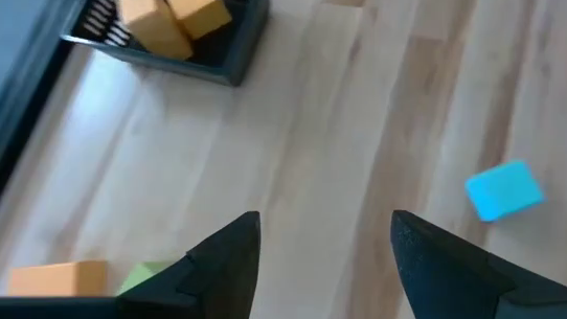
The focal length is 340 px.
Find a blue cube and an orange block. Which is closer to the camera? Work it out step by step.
Blue cube: pixel (502, 188), depth ≈ 21.3 cm
Orange block: pixel (65, 279), depth ≈ 25.2 cm
Depths: 21.3 < 25.2
Answer: blue cube
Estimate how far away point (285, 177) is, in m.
0.270
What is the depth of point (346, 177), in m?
0.261
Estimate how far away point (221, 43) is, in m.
0.306
